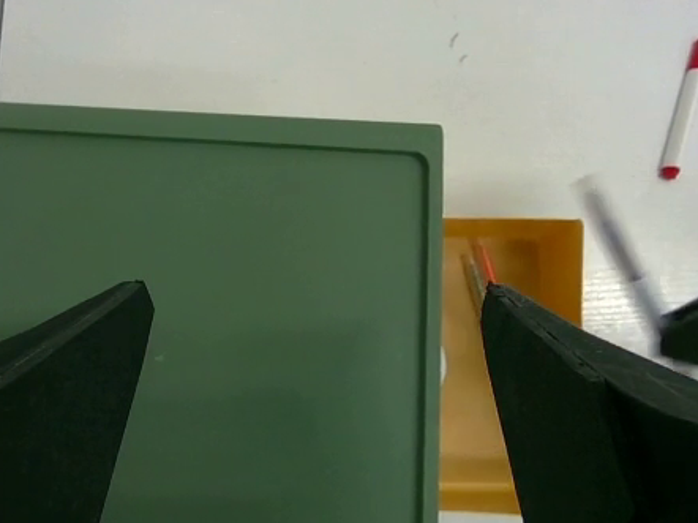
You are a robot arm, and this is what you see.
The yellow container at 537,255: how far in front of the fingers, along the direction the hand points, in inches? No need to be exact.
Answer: Ignoring sideways offset, the yellow container at 537,255 is ahead of the fingertips along the gripper's pointing direction by 7 inches.
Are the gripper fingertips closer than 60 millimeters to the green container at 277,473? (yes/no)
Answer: no
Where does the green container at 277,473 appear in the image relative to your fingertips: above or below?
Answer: The green container at 277,473 appears below the fingertips in the image.
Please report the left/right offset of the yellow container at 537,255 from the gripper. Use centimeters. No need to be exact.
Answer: Seen from the wrist camera, the yellow container at 537,255 is offset from the fingertips by 15 centimeters to the right.
